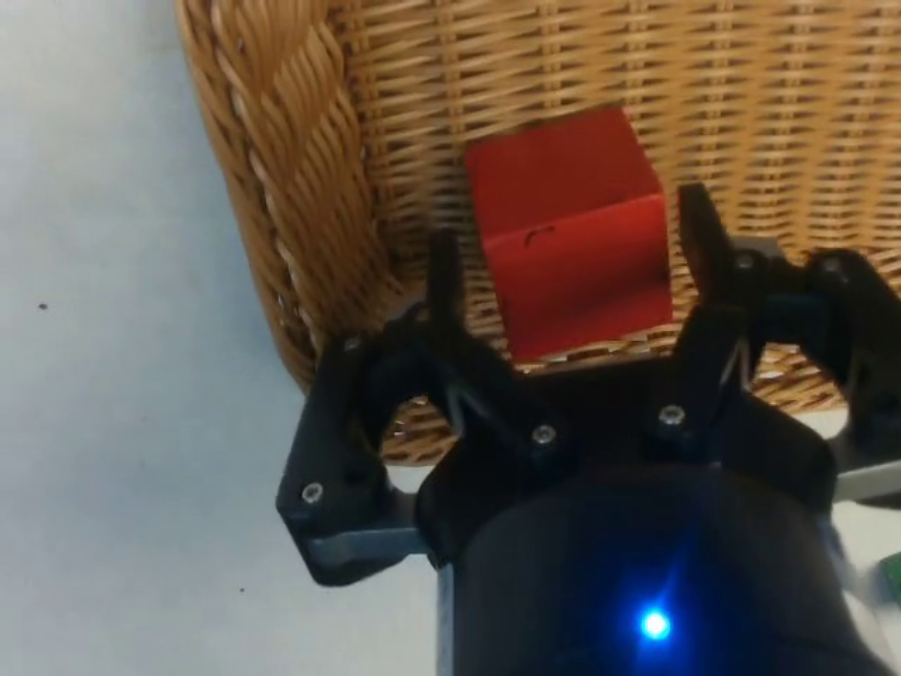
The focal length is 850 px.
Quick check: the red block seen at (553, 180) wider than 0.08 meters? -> No.
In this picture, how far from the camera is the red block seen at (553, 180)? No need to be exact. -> 24 centimeters.
